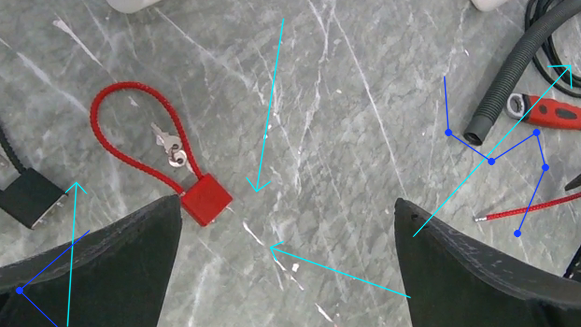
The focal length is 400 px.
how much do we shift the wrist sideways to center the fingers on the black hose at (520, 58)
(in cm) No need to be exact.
right: 26 cm

